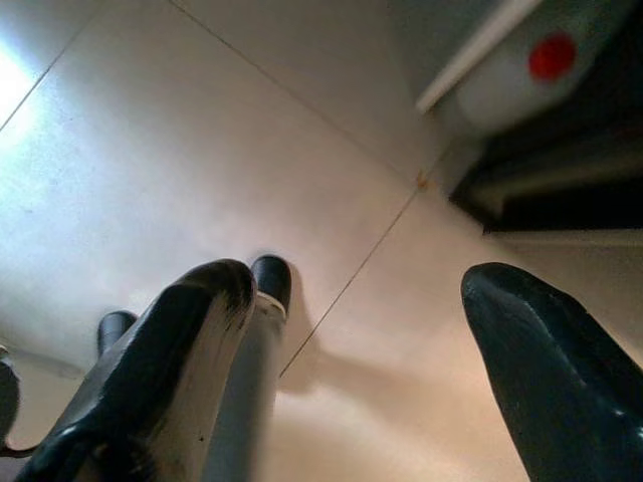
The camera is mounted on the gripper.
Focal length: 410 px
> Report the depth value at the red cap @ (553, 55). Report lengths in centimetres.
Around 43.9 cm.
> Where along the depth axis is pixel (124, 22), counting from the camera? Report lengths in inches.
Around 24.7 in.
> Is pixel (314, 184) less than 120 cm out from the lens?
Yes.
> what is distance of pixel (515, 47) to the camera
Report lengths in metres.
Around 0.438 m.
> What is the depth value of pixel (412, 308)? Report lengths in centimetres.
Around 67.6 cm.
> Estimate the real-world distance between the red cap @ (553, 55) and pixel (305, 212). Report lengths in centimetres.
Around 38.8 cm.
